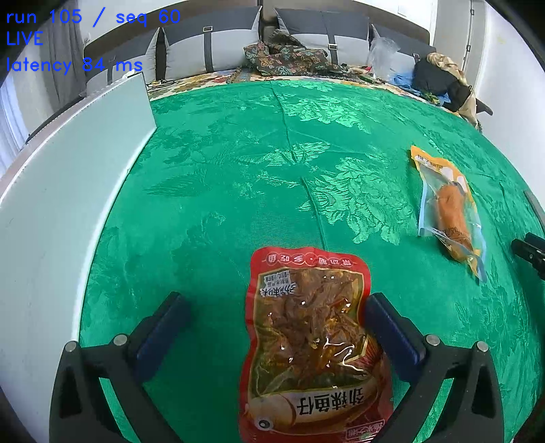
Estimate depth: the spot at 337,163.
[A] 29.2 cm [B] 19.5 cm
[B]
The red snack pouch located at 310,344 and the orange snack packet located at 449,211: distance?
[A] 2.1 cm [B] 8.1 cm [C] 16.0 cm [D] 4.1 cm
[C]
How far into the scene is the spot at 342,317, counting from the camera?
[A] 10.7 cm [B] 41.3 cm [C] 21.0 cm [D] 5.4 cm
[A]
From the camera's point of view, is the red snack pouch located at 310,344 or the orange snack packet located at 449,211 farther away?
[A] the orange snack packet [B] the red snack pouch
[A]
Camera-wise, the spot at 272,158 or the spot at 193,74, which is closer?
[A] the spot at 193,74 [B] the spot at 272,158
[B]
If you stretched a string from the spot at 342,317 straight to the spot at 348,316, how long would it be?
0.4 cm
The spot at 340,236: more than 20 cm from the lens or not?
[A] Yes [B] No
[B]
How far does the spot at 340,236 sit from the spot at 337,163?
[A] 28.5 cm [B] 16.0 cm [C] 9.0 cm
[C]
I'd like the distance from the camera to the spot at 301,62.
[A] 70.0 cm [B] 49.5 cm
[A]
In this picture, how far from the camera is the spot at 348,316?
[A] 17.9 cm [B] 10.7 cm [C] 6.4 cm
[B]
